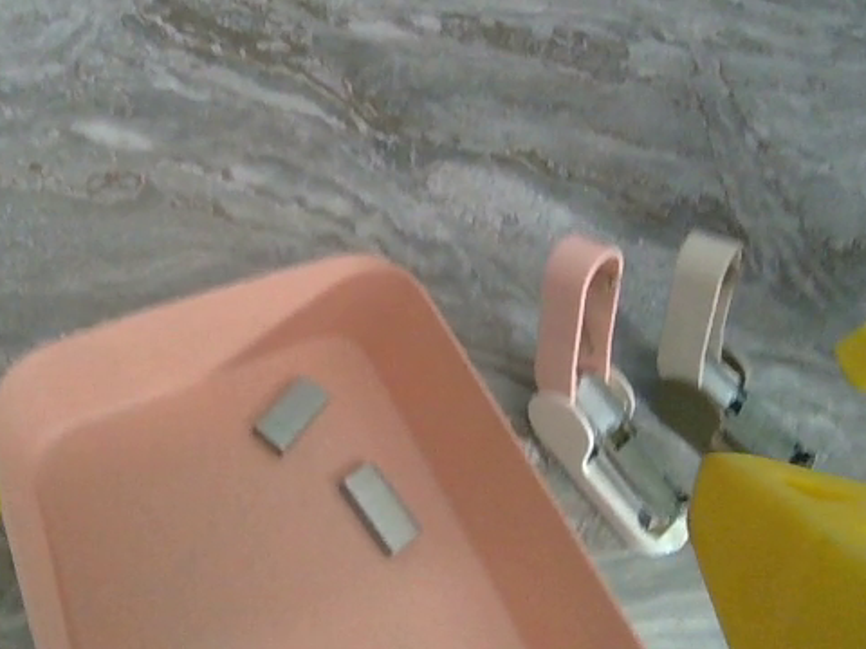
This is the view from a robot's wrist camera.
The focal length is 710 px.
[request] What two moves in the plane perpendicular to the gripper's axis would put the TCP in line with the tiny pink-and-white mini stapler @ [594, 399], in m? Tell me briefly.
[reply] Move 0.089 meters to the right and 0.088 meters down.
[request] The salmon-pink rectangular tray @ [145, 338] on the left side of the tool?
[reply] yes
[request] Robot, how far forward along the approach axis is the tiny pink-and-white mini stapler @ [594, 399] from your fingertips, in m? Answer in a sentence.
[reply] Only counting the approach direction, the tiny pink-and-white mini stapler @ [594, 399] is forward of the fingertip plane by 0.128 meters.
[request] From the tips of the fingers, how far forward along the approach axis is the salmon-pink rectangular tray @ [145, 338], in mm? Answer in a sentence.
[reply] Along where the gripper points, the separation between its tips and the salmon-pink rectangular tray @ [145, 338] is 101 millimeters.
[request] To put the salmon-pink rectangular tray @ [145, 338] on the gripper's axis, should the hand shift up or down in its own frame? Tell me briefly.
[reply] Move the gripper down.
